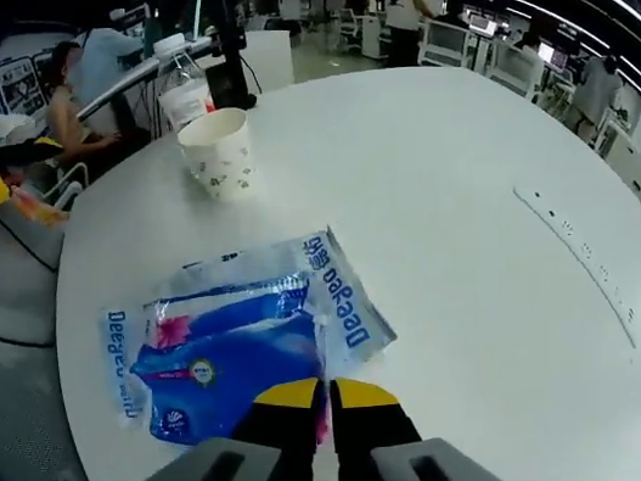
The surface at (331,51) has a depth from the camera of 3479 mm.
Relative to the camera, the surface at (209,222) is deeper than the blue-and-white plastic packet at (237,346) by 93 mm.
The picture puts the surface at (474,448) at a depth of 107 mm.
